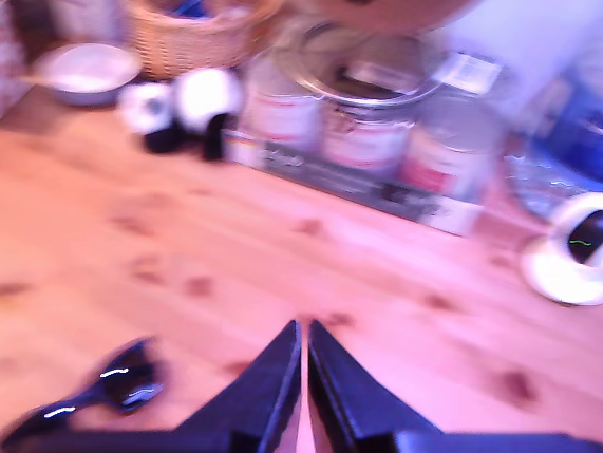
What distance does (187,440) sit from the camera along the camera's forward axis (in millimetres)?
56

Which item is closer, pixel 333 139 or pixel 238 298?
pixel 238 298

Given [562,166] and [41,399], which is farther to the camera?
[562,166]

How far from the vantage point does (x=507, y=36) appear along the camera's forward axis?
1.962 feet

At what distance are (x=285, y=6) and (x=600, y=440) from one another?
629mm

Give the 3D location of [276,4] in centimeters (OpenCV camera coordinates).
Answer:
(-3.5, -30.3, 66.3)

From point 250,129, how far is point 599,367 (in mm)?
451

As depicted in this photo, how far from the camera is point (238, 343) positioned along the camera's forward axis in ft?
1.494

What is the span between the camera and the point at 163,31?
634 mm

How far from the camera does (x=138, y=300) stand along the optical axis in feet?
1.571

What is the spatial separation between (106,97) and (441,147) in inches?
18.39

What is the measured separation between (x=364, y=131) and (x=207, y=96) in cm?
21.7

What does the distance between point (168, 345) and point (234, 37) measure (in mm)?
413

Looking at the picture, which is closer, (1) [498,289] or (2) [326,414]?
(2) [326,414]

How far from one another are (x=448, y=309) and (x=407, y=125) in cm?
20.0

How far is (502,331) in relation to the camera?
0.487m

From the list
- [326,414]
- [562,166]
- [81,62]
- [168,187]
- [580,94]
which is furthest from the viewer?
[81,62]

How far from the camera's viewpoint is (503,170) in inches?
25.54

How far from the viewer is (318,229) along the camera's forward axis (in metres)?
0.560

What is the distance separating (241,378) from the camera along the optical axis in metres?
0.096

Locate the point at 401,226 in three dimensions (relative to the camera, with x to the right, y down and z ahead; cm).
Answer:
(12.0, 0.0, 57.2)

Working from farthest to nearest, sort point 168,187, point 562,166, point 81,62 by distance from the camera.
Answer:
point 81,62
point 168,187
point 562,166

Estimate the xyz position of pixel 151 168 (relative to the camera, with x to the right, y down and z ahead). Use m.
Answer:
(-0.191, -0.074, 0.610)
